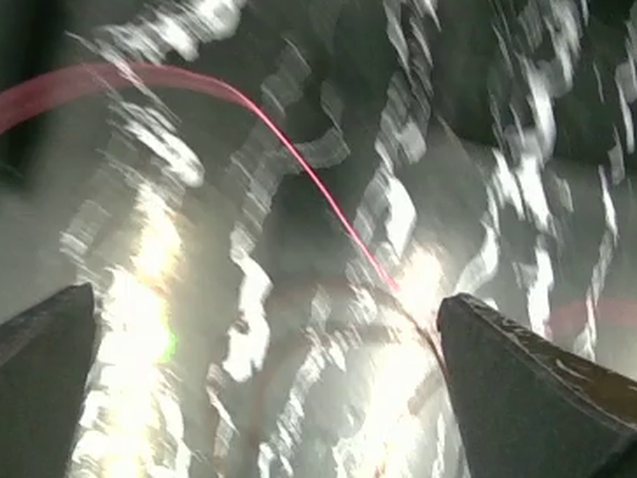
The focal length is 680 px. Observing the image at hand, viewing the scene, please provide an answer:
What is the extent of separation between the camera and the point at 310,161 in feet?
1.005

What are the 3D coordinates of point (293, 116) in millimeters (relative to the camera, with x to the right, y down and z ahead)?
(-12, -55, 304)

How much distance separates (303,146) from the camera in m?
0.305

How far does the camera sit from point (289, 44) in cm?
30.0

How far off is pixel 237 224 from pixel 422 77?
10.5 centimetres

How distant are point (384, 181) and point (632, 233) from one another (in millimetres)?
114

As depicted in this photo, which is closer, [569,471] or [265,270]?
[569,471]

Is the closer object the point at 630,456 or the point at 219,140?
the point at 630,456

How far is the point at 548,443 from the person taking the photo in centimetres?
9.3

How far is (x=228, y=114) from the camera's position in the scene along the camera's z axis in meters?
0.303

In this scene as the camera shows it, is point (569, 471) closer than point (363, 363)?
Yes

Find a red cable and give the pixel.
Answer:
[154,83]

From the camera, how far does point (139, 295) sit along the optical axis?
0.312 metres

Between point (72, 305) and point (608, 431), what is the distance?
95 millimetres

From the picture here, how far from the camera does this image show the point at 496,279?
314 mm

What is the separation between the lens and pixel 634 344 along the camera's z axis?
0.318 m

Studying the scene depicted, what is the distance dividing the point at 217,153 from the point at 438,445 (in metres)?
0.169

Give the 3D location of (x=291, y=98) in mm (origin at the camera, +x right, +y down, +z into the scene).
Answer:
(-12, -63, 303)
